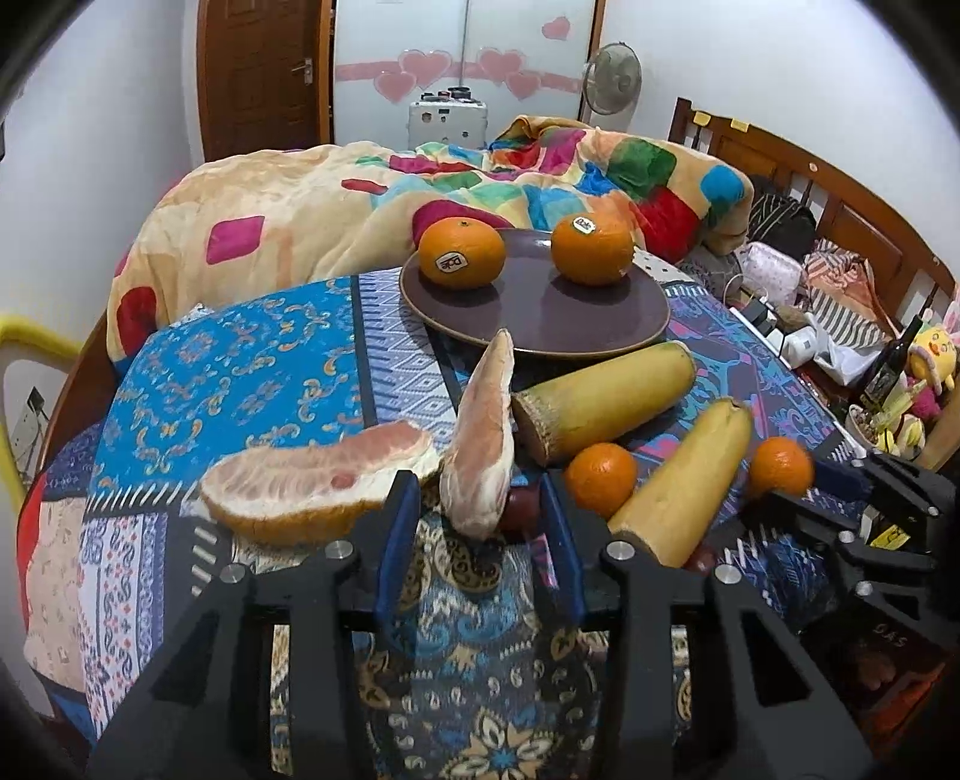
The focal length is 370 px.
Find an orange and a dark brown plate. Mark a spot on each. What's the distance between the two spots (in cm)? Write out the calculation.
Orange: pixel (461, 253), depth ≈ 22.6 cm
Dark brown plate: pixel (551, 315), depth ≈ 24.3 cm
Gap in the image plane ≈ 7.1 cm
Depth gap = 24.3 − 22.6 = 1.7 cm
Total distance = √(gap in the image plane² + depth gap²) = √(7.1² + 1.7²) = 7.3 cm
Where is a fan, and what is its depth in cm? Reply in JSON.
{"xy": [608, 85], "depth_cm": 120.7}
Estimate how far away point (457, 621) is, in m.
0.11
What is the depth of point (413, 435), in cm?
16.0
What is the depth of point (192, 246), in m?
0.40
